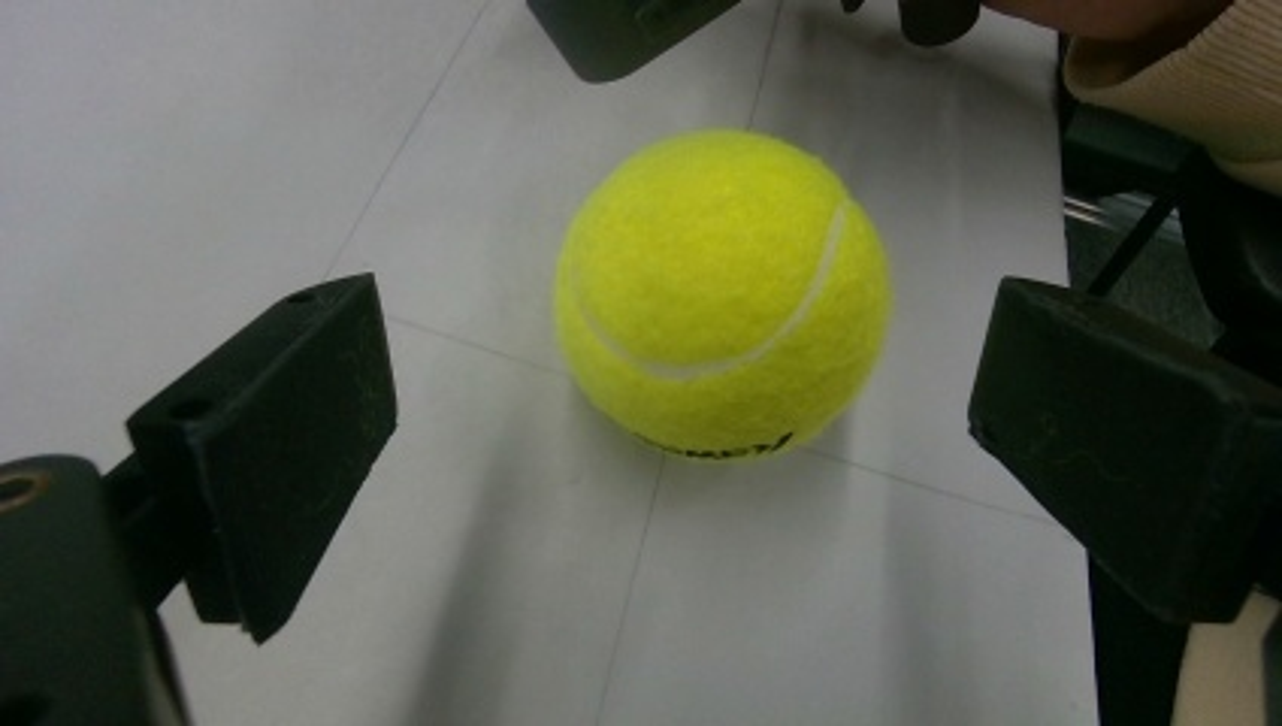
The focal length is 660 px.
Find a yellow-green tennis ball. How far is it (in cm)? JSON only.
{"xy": [724, 279], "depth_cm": 10.7}
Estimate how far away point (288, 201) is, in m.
0.171
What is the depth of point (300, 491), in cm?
7.1
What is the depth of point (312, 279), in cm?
16.2
